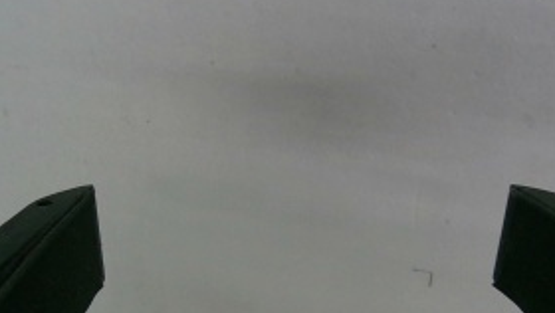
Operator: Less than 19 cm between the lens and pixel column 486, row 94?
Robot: Yes.
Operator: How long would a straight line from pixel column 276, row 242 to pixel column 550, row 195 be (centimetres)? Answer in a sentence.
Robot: It comes to 9 cm.
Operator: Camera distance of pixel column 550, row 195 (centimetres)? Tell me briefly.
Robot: Roughly 9 cm.
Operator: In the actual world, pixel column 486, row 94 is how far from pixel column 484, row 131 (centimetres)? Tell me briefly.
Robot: 1 cm or so.
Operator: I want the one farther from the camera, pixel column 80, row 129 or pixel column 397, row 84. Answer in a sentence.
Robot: Pixel column 80, row 129 is deeper.
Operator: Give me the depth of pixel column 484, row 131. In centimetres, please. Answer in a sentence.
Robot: Pixel column 484, row 131 sits about 14 cm away.
